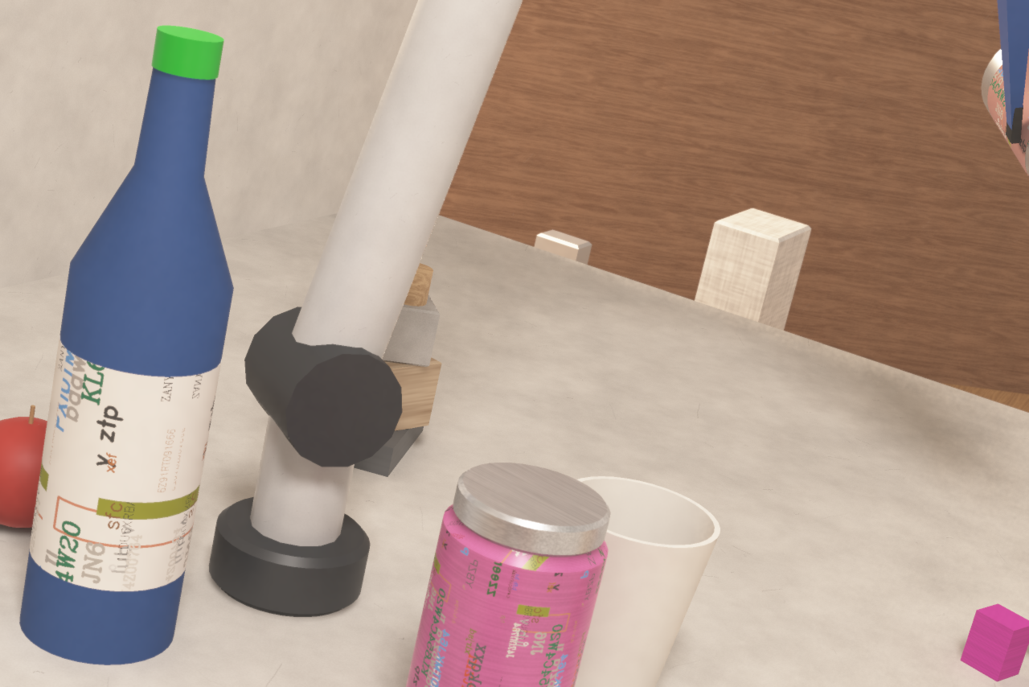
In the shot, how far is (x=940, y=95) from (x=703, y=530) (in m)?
3.558

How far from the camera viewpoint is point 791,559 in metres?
1.148

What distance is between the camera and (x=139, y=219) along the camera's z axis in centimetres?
78.7

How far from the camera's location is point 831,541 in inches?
46.98

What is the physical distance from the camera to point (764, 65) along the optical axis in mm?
4141

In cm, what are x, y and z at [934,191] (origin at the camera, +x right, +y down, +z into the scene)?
(104.8, -37.8, 436.1)

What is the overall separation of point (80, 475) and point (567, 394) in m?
0.607

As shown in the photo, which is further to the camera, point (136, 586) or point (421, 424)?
point (421, 424)

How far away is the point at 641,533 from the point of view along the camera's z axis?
37.06 inches

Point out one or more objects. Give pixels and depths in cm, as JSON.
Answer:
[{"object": "block", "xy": [997, 642], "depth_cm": 103.6}, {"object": "bottle", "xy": [134, 386], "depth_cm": 79.6}]

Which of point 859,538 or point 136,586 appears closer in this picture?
point 136,586

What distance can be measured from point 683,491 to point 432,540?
0.238 m

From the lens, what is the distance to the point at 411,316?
44.68 inches

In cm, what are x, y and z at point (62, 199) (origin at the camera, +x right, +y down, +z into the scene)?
(-35.0, -11.2, 135.2)

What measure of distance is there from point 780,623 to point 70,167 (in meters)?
0.658

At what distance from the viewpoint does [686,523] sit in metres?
0.928

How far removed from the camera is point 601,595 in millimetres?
877

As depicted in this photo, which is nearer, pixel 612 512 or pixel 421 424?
pixel 612 512
